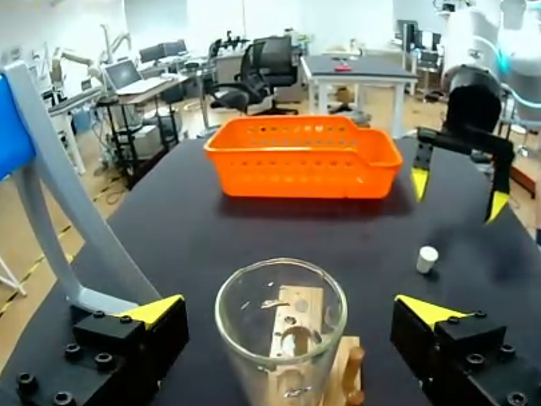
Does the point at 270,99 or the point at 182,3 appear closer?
the point at 270,99

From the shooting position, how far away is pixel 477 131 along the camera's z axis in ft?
0.896

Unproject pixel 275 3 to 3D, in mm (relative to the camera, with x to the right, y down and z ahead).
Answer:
(41, -3512, 4101)

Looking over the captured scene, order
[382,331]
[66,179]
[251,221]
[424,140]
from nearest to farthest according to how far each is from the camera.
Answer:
[66,179]
[382,331]
[424,140]
[251,221]

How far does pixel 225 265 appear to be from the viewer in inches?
13.14

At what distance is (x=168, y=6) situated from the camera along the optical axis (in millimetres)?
4354

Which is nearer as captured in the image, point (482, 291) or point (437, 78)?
point (482, 291)

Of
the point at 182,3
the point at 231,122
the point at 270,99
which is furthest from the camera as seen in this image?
the point at 182,3

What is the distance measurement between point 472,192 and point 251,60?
2205mm

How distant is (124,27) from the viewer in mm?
4725

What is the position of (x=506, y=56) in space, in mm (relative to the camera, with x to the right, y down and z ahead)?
(363, -227, 279)

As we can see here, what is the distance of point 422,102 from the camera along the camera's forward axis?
3.732 metres

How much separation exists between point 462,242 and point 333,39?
503.8cm

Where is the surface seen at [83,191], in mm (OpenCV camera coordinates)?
(-140, -8, 179)

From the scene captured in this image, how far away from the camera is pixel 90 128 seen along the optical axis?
4.033m

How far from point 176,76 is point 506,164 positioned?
2.290 m

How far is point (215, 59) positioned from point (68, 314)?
244.4 centimetres

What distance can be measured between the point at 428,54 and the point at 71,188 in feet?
15.926

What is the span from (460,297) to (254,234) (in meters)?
0.269

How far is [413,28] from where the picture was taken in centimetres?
365.8

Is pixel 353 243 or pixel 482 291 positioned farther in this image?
pixel 353 243

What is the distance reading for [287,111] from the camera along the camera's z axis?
3026 mm

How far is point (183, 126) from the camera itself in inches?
128.23
